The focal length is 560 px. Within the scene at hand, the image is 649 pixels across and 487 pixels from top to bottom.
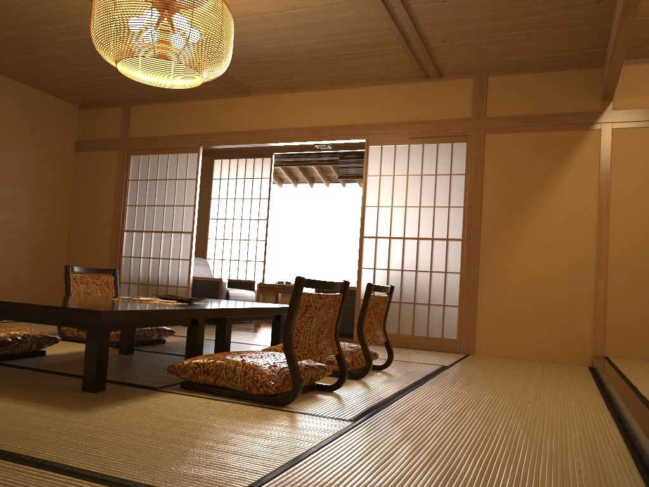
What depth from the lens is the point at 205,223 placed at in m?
8.04

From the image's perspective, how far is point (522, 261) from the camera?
15.6ft

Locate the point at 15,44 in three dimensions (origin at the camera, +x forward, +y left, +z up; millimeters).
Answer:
(5044, 2774, 1890)

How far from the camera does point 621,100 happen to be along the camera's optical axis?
4.57 meters

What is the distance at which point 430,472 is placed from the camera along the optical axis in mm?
1595

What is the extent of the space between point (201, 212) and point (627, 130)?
18.1 feet

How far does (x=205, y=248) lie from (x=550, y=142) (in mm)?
4914

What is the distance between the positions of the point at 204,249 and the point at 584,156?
203 inches

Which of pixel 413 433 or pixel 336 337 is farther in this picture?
pixel 336 337

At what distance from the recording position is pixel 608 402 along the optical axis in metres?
2.91

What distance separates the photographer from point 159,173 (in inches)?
391

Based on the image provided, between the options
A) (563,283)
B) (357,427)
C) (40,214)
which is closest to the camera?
(357,427)

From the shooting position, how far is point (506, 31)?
13.8 ft

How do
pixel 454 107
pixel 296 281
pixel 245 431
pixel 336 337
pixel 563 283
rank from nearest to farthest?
pixel 245 431
pixel 296 281
pixel 336 337
pixel 563 283
pixel 454 107

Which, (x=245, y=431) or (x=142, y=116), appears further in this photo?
(x=142, y=116)

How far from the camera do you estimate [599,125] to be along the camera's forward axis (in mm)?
4611

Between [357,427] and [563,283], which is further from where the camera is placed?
[563,283]

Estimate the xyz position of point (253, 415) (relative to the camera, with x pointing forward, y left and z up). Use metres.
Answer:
(2.15, 0.27, -0.62)

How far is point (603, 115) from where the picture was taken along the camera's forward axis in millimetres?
4599

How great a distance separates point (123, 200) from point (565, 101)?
472 centimetres

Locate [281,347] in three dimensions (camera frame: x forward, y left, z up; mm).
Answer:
(3324, 253, -550)

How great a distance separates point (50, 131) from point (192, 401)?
529 cm

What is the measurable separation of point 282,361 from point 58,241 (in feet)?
16.5
